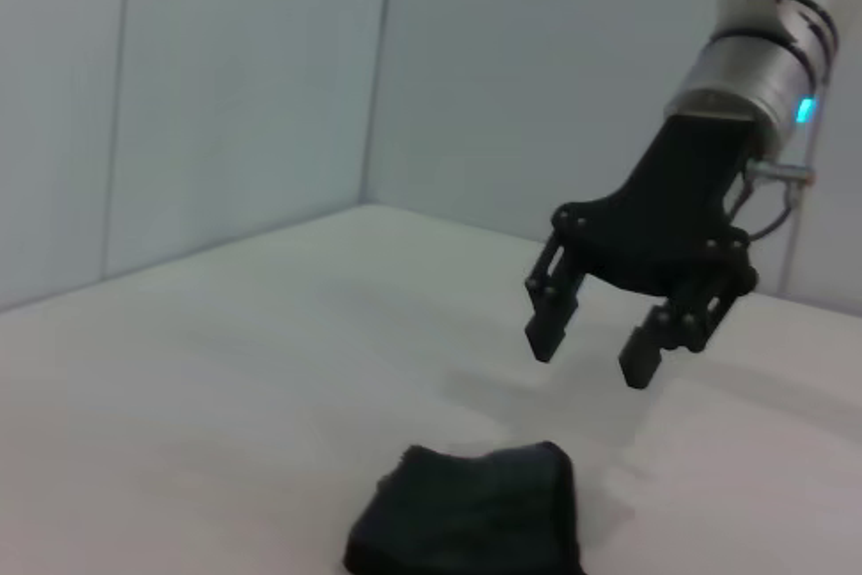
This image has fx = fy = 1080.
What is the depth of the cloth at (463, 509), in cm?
49.1
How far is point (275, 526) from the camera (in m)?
0.47
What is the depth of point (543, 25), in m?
0.99
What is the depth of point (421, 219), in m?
1.04
